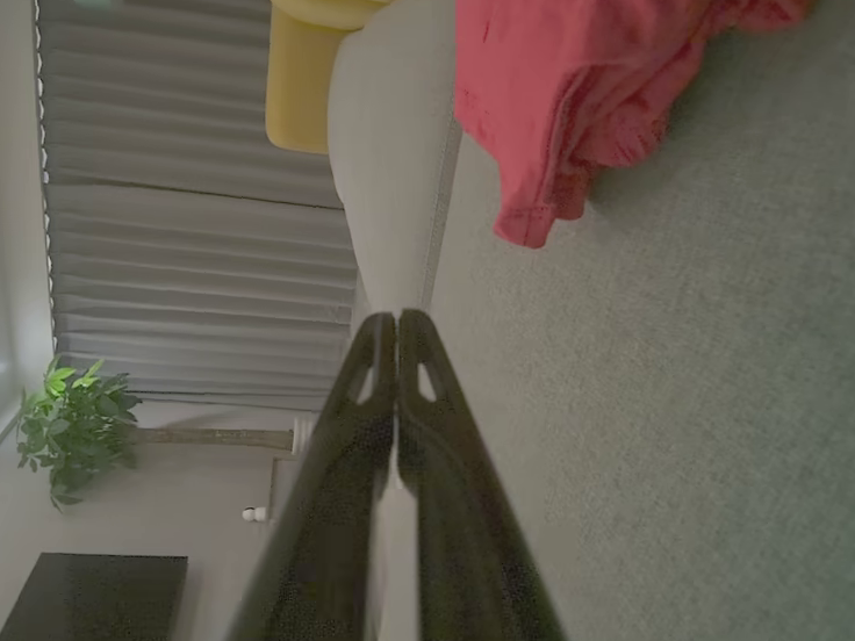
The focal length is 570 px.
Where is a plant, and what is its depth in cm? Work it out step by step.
Location: (78, 419)
Endpoints: (73, 503), (80, 375)
Apparent size = √((80 - 73)² + (503 - 375)²) = 128 px
True size ≈ 75.8 cm
Depth = focal length × true size / apparent size = 570 × 75.8 / 128 = 337.5 cm
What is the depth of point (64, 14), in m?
3.332
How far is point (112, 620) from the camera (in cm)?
257.7
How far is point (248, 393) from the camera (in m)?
4.325
